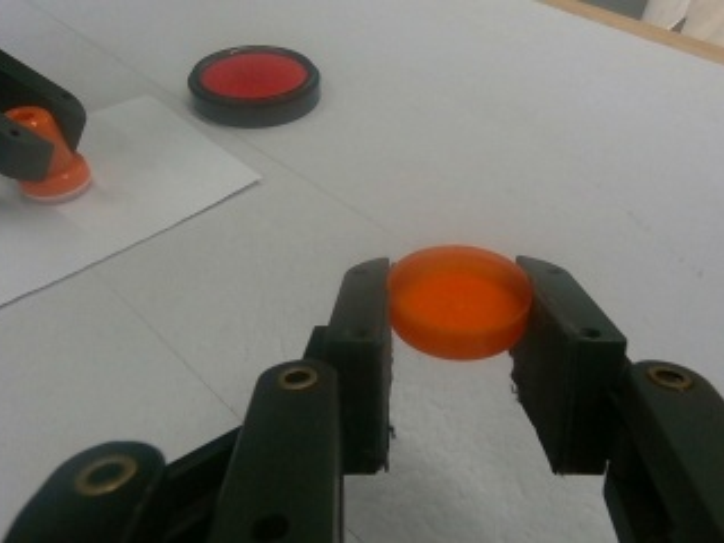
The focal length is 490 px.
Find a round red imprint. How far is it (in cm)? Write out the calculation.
Position in the image: (252, 75)
Opposite edges: (202, 75), (306, 75)
Size in pixels = 306 - 202 = 104 px
Real size ~ 5.4 cm
Depth = focal length * real size / size in pixels = 490 * 5.4 / 104 = 25.4 cm
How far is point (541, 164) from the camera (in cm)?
24.6
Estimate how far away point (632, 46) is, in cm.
35.3
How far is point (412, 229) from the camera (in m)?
0.205
